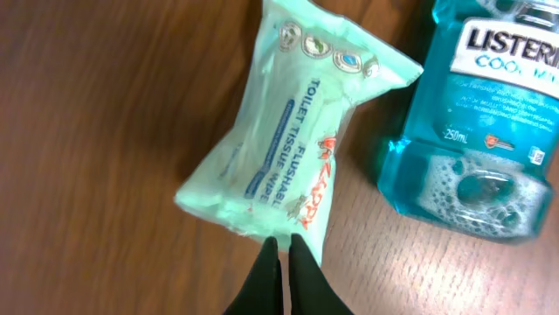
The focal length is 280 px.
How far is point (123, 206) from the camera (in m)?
0.17
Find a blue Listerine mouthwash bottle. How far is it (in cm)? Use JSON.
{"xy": [477, 114], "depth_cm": 13.0}
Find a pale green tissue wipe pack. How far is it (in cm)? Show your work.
Position in the image: (293, 131)
Endpoints: (252, 237), (349, 20)
Size in pixels = √((349 - 252)² + (237 - 20)²) = 238 px
Physical size ≈ 11.3 cm
Depth = focal length · physical size / size in pixels = 280 · 11.3 / 238 = 13.3 cm
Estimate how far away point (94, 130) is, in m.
0.17
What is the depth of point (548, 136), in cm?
12.9
